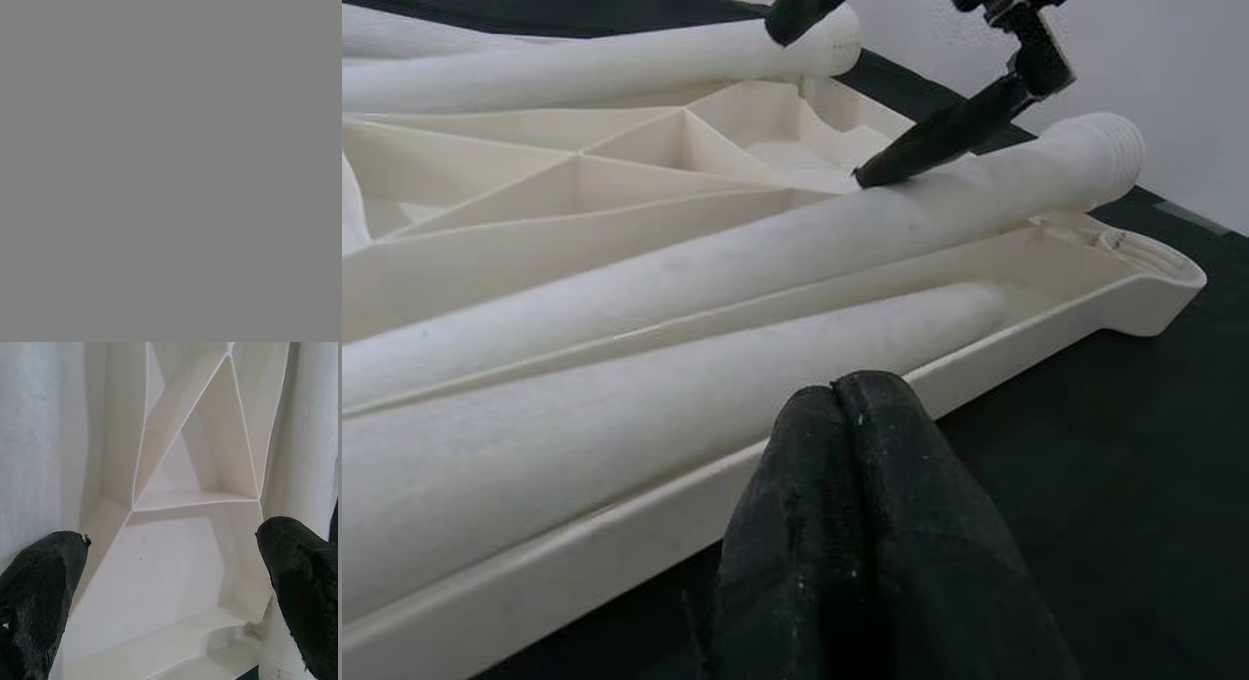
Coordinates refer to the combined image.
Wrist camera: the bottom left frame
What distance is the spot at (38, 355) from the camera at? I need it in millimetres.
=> approx. 79 mm
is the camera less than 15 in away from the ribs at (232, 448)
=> yes
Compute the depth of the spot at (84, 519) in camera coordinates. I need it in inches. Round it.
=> approx. 5 in
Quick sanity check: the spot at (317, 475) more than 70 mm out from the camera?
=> yes
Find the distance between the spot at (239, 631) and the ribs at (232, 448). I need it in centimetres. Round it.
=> approx. 14 cm
